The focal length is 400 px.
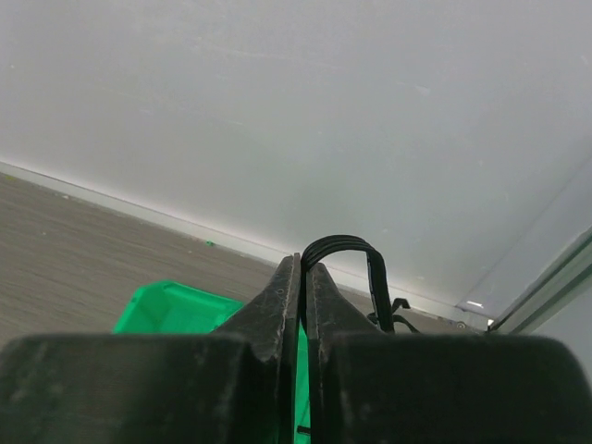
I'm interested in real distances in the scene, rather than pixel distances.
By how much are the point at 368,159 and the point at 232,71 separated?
161 mm

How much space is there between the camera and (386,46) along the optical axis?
313 mm

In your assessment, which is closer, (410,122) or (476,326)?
(410,122)

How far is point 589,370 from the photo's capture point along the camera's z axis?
347 millimetres

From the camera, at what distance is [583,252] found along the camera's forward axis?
0.378m

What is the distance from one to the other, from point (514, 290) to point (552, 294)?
0.065 meters

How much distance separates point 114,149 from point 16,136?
8.58 inches

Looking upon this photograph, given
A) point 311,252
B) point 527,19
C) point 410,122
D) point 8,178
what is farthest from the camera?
point 8,178

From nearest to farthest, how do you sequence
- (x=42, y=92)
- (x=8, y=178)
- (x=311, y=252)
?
(x=311, y=252), (x=42, y=92), (x=8, y=178)

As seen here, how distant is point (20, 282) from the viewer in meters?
0.601

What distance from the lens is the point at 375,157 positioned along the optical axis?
1.336 ft

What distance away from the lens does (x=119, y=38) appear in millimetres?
413

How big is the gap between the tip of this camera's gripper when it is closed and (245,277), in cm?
46.0

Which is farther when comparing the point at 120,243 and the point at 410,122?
the point at 120,243

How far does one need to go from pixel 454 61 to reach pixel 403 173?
0.131 m

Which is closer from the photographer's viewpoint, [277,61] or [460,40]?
[460,40]

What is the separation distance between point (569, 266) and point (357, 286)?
27.5 cm

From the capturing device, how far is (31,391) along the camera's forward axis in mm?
32

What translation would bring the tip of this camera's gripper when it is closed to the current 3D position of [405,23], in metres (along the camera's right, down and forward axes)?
(0.079, -0.165, 0.143)

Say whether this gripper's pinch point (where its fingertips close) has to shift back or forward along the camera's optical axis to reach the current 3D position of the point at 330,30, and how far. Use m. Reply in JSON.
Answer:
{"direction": "forward", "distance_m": 0.170}

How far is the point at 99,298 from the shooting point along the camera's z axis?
0.584 m

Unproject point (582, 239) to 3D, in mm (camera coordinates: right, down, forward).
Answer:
(282, 17, 380)

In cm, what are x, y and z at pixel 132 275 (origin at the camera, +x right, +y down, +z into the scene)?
(-24.3, 7.9, 60.5)

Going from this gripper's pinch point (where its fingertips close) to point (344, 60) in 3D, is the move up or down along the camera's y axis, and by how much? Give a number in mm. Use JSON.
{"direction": "up", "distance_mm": 154}

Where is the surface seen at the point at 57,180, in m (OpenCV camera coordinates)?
(-0.421, -0.073, 0.719)

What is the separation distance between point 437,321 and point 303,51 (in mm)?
411

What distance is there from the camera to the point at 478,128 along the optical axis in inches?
13.23
